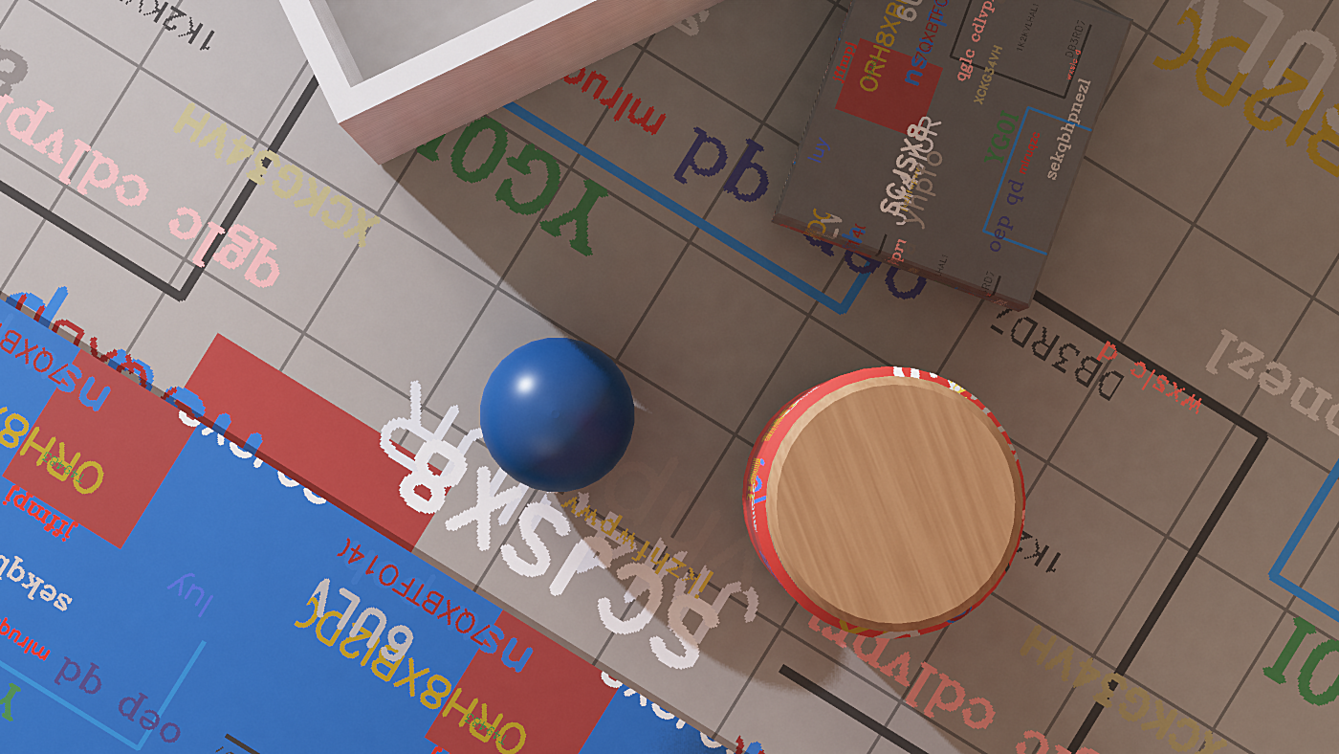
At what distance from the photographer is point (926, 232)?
2.961ft

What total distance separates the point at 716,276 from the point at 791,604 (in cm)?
8.8

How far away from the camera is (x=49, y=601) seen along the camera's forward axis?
5.103ft

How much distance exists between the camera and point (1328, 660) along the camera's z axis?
93.0 cm

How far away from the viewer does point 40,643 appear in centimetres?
155.5

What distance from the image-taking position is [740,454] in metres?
0.930

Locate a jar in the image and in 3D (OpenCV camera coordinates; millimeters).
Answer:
(885, 501), at (48, 28, 796)

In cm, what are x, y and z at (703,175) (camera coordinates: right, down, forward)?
(0.9, -5.3, 93.2)

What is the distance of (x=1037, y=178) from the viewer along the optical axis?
2.962ft

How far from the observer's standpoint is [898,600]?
2.609ft

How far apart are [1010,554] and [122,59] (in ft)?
0.938

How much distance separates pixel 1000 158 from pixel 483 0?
142 millimetres

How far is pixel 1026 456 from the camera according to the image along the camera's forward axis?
93.0cm

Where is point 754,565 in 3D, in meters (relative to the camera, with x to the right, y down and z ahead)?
(0.022, 0.049, 0.930)

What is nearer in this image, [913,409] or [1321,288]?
[913,409]

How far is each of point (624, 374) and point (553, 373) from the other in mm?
41

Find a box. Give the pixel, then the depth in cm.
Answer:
[954,136], 90.3 cm

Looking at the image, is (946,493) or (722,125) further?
(722,125)
